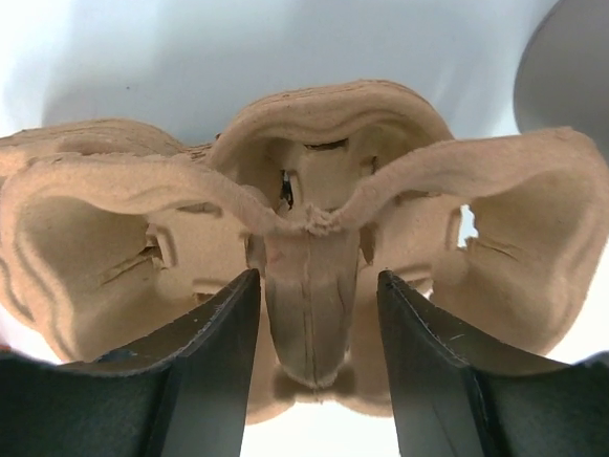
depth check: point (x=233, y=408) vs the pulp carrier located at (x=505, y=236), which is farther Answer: pulp carrier located at (x=505, y=236)
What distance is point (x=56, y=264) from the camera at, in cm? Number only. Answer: 14.6
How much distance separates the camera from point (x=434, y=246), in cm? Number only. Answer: 18.0
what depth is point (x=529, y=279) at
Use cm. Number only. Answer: 15.1
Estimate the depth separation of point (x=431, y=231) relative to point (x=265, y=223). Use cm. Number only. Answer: 6.3
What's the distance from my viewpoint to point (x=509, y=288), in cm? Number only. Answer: 15.9
